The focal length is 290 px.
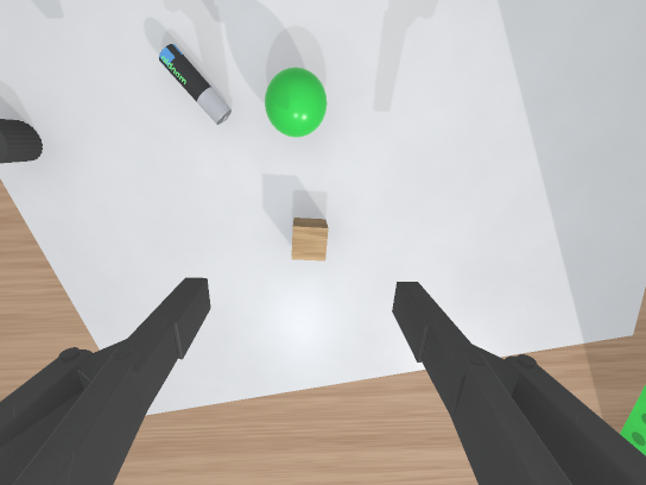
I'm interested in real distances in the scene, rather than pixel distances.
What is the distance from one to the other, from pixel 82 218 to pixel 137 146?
7.7 centimetres

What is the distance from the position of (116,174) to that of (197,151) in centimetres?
6.5

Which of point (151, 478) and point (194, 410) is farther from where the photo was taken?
point (151, 478)

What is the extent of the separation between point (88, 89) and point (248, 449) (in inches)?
14.79

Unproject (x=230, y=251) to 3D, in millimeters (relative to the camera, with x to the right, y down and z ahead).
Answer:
(-79, 8, 239)

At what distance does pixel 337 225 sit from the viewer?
0.238 metres

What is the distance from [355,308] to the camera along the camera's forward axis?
26.5 cm

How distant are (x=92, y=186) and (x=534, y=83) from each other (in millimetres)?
332

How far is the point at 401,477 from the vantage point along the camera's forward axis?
1.151 ft

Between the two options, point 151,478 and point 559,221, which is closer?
point 559,221

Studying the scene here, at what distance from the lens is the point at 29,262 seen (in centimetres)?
23.0

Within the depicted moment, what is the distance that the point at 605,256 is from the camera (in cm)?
26.4

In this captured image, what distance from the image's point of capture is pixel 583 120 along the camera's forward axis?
225 mm

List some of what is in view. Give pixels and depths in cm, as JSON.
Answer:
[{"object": "cap", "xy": [0, 140], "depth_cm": 17.5}, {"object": "block", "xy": [309, 239], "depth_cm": 21.3}, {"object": "ball", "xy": [296, 101], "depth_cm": 17.0}, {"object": "battery", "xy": [194, 83], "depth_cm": 18.5}]

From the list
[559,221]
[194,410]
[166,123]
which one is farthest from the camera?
[194,410]

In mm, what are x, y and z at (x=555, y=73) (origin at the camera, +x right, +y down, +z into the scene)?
(158, -116, 214)

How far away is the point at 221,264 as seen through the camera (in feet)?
0.794

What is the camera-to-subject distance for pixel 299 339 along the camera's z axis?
10.73 inches
